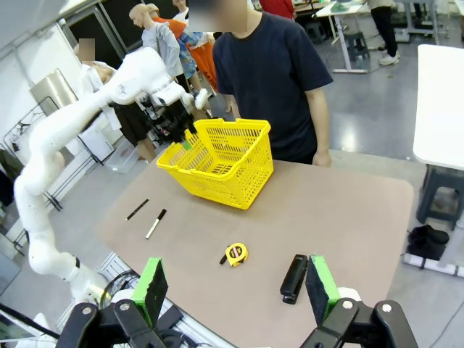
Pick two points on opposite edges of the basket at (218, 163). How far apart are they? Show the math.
True size ≈ 29.9 cm
Edge pixels: (215, 119), (215, 201)
Apparent size = 201 - 119 = 82 px
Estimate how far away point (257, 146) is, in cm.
76.5
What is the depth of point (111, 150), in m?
3.905
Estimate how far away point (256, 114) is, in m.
1.007
